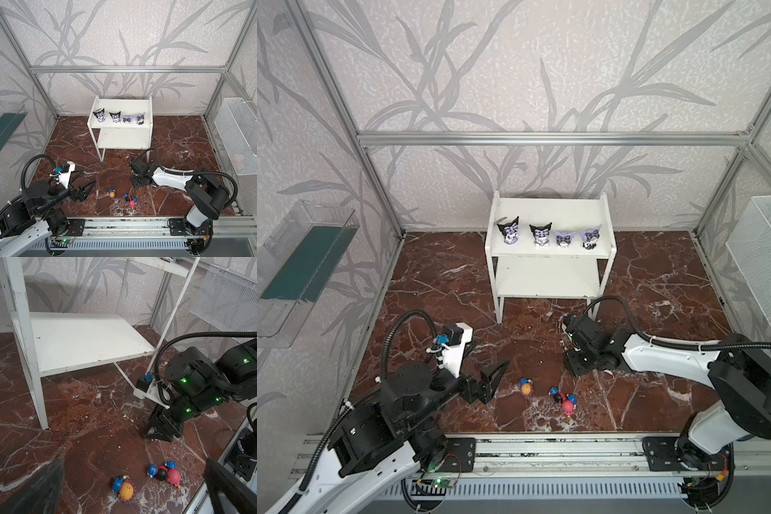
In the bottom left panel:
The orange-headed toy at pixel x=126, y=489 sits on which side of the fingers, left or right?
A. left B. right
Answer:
A.
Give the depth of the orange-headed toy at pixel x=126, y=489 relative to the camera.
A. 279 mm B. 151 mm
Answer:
A.
